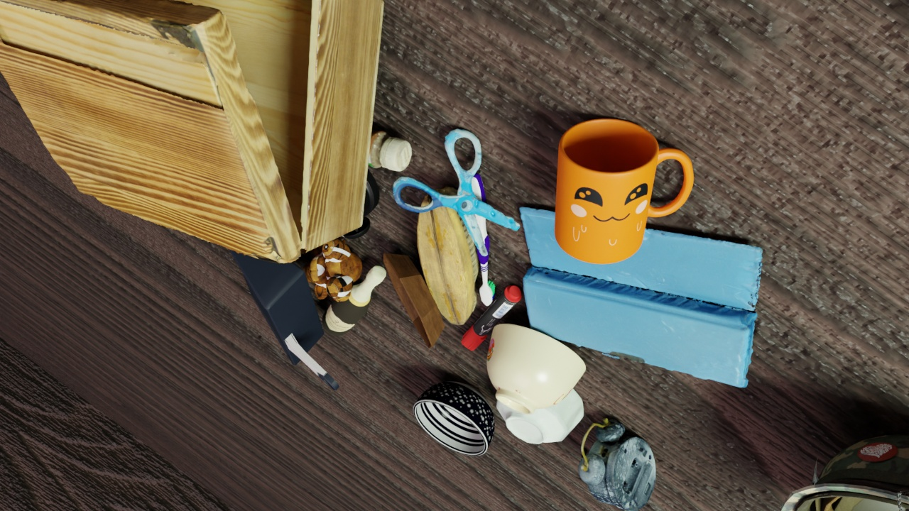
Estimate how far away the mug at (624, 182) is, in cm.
54.7
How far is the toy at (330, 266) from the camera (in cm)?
86.1
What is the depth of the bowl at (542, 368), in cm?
76.1
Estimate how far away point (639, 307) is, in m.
0.630
